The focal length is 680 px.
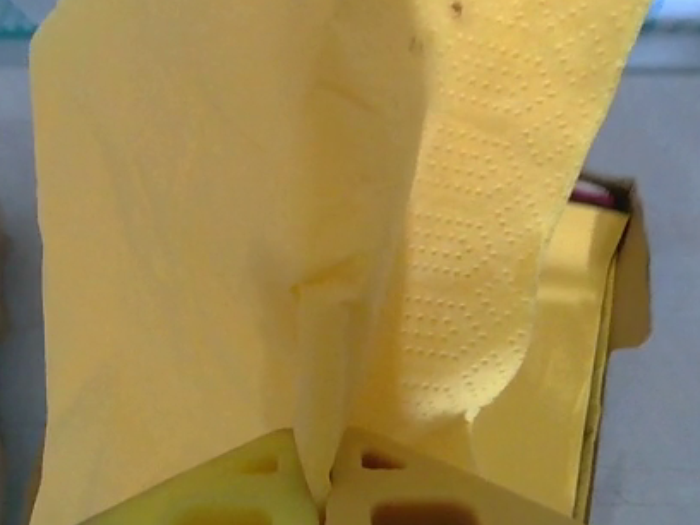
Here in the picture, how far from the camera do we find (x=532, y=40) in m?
0.081

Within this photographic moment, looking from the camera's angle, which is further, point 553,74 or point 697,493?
point 697,493

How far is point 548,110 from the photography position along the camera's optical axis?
0.083 m

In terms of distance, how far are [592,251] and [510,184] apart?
20.0 centimetres

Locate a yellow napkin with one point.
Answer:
[285, 143]

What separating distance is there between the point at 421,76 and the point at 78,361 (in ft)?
0.387

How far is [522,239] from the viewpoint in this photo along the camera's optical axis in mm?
87

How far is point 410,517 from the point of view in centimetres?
7.4

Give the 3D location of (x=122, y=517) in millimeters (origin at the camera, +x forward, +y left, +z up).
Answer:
(68, 23, -25)

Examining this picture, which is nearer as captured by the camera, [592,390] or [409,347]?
[409,347]

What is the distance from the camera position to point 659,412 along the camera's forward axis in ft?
0.972

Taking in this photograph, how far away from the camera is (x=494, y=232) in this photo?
0.281 ft

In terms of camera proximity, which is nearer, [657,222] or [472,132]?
[472,132]

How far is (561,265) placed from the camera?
27.1 cm

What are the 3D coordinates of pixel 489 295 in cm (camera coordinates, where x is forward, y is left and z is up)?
(8.8, -1.8, -0.4)

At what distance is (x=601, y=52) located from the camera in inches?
3.24

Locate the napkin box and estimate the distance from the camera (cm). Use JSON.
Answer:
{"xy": [616, 297], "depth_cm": 26.9}

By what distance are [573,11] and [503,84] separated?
0.040ft

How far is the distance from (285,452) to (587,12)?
0.211 ft
